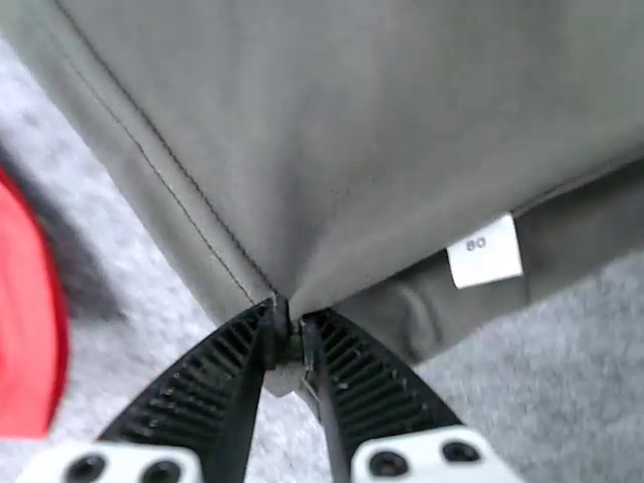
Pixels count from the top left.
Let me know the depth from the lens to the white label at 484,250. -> Around 14.2 centimeters.
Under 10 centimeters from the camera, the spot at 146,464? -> yep
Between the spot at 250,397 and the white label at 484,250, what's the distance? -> Somewhere around 8.4 centimeters.
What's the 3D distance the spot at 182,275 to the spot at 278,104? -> Best guess: 6.4 centimeters.
